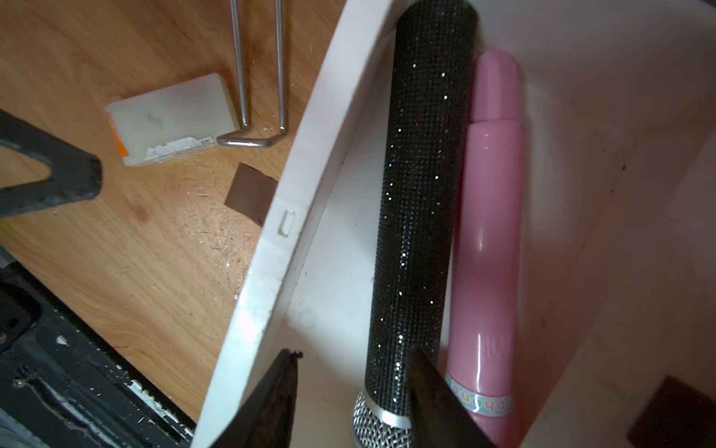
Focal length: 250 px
the microphone at pixel (418, 201) lateral side vs the fingertips = right
up-down alignment to the pulled-out white drawer at pixel (270, 271), tool frame (inches; count up as positive) = +1
required lateral move for the pulled-out white drawer at pixel (270, 271) = left
the microphone at pixel (418, 201) depth along approach from fingertips (inches) = 2
